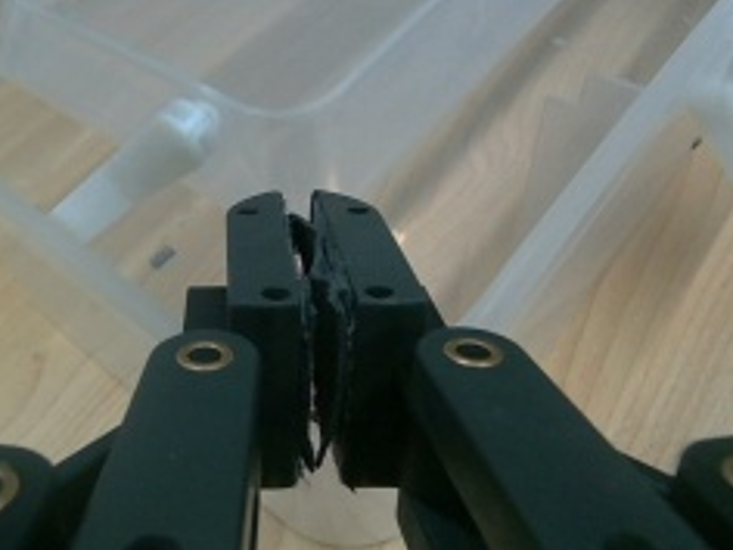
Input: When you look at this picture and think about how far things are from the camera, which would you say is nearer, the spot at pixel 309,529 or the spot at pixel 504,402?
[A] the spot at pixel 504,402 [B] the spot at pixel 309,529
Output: [A] the spot at pixel 504,402
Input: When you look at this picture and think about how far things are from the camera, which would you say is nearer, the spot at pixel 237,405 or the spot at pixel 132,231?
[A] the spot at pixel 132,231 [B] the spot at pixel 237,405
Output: [B] the spot at pixel 237,405
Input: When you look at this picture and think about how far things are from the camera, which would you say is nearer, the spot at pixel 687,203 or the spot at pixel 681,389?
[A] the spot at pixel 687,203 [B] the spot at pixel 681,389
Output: [B] the spot at pixel 681,389
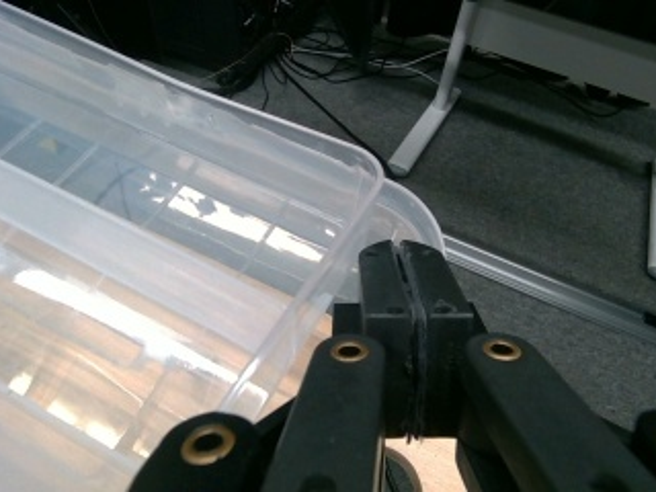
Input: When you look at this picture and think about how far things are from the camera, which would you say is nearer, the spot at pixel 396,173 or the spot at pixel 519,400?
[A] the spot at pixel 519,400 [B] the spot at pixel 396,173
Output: [A] the spot at pixel 519,400
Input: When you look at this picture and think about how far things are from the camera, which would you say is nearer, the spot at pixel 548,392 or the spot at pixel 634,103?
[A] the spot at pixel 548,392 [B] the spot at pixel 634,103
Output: [A] the spot at pixel 548,392
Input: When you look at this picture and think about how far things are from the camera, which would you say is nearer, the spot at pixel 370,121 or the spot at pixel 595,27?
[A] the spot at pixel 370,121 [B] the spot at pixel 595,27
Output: [B] the spot at pixel 595,27
